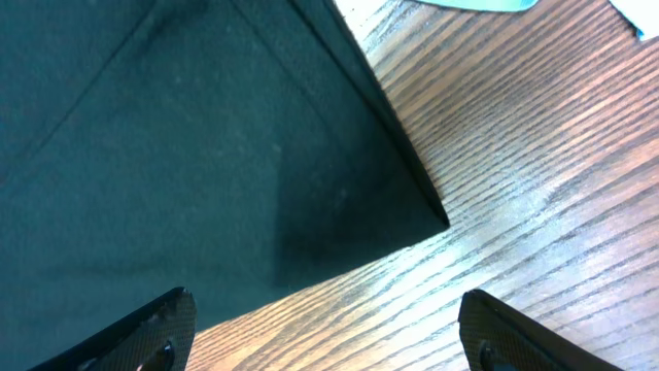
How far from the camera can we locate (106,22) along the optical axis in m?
0.139

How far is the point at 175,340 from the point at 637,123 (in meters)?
0.165

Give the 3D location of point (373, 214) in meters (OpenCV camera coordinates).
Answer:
(0.021, 0.014, 0.151)

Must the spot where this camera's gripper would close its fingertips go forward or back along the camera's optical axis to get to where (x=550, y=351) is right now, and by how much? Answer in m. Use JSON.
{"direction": "back", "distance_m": 0.035}

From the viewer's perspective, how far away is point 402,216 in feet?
0.487

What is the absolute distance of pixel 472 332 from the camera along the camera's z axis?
0.088 metres

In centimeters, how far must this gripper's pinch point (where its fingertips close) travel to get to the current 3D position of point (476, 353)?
4.1

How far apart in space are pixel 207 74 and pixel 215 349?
165mm

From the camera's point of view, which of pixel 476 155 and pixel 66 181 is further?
pixel 66 181

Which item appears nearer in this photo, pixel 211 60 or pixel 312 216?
pixel 211 60

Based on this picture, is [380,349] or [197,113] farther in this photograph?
[380,349]

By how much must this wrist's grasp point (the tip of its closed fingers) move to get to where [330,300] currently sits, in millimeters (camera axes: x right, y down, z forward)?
(2, 26, 80)

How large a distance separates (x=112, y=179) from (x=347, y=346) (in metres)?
0.153

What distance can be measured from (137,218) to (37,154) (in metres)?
0.061

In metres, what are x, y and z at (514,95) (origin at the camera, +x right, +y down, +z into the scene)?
(0.069, -0.033, 0.122)

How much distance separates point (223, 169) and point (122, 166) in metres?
0.055

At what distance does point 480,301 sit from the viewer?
0.274 feet

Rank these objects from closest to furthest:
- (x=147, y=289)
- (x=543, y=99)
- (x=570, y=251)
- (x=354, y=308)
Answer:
(x=543, y=99), (x=570, y=251), (x=354, y=308), (x=147, y=289)

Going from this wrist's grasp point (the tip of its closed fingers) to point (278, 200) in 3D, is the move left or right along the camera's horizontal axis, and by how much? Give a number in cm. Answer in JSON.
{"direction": "left", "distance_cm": 2.2}

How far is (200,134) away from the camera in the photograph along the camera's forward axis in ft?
0.494

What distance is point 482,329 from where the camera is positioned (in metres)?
0.082

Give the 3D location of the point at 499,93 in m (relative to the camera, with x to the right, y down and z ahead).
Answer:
(0.064, -0.034, 0.123)

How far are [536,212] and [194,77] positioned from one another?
0.154m

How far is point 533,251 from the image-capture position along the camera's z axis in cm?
14.4

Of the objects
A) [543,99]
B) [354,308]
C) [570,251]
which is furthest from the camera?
[354,308]

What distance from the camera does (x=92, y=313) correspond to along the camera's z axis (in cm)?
21.4

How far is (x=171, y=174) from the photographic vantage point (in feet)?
0.532
